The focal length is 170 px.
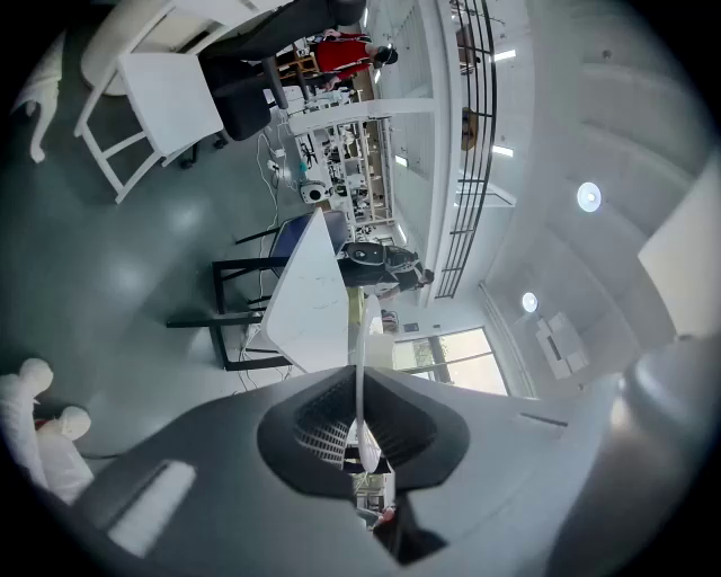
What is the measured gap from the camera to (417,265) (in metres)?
2.032

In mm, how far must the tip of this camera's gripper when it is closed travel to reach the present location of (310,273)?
469

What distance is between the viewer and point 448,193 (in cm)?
270.7

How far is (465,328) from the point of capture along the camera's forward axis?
183.65 inches

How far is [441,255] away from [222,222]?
4.140 meters

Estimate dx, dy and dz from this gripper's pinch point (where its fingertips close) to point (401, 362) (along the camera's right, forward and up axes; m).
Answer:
(1.186, 4.400, -2.109)

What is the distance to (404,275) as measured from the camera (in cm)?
198.1

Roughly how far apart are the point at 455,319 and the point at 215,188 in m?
5.941

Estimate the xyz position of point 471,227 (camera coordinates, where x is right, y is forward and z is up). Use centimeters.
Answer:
(272.1, 358.3, 143.7)

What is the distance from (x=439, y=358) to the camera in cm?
438.5

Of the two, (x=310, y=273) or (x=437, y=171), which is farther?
(x=437, y=171)

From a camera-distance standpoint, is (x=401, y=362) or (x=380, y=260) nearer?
(x=380, y=260)

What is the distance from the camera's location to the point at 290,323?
36.5cm

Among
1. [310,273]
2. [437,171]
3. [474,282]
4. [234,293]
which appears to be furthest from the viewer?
[474,282]

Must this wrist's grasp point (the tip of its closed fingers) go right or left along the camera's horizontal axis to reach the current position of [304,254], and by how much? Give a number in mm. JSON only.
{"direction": "left", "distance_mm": 175}

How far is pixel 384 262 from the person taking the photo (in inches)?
75.40

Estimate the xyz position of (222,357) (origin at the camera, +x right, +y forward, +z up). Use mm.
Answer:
(-795, 789, -418)

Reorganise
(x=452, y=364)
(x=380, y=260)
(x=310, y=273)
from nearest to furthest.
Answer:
(x=310, y=273) < (x=380, y=260) < (x=452, y=364)

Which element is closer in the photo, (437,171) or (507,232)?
(437,171)

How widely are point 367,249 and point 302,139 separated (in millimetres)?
3427

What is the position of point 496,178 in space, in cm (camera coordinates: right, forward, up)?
(426.0, 392.2, 335.6)

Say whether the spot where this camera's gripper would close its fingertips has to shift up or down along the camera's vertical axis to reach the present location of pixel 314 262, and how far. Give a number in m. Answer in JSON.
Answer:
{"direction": "up", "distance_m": 0.141}

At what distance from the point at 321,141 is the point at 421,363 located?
563.9 centimetres

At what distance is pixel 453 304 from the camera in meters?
5.241

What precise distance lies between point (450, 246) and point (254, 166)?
428.9 centimetres

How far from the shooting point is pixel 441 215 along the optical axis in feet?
10.324

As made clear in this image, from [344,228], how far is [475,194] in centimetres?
349.8
